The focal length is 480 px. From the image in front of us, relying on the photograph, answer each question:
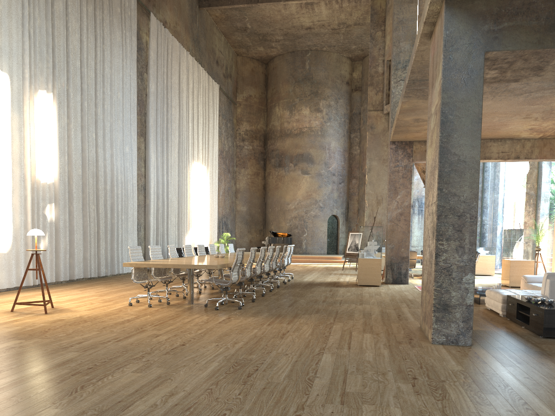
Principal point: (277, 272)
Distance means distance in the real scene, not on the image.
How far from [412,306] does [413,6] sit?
8.57 meters

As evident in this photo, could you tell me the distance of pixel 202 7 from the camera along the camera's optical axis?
68.1ft

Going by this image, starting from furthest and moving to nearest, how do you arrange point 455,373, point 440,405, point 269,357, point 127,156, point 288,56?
point 288,56 → point 127,156 → point 269,357 → point 455,373 → point 440,405

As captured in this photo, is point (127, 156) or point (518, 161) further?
point (127, 156)

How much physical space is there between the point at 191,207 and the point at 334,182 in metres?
10.1

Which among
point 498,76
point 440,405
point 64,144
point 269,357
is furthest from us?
point 64,144

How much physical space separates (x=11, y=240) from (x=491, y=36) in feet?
30.6

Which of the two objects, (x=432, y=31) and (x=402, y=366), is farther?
(x=432, y=31)

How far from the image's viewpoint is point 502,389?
385 centimetres

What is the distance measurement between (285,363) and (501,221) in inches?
1057

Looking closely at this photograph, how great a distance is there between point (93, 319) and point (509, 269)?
34.3 ft

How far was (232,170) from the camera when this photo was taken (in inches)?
1053

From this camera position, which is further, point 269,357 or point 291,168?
point 291,168

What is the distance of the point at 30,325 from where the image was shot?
20.5ft

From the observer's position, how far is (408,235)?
12899 mm

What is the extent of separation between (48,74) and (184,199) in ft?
28.5

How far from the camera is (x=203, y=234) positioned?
21.6m

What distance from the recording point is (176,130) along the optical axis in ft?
60.0

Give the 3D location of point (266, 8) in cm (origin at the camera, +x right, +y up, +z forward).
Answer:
(-50, 1191, 2153)

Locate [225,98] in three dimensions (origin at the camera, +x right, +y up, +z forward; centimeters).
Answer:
(-273, 916, 2513)

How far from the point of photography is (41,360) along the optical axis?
4520 mm

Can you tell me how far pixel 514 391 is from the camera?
3.79 meters

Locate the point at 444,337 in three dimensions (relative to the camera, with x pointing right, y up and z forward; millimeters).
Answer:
(1921, -745, 5473)
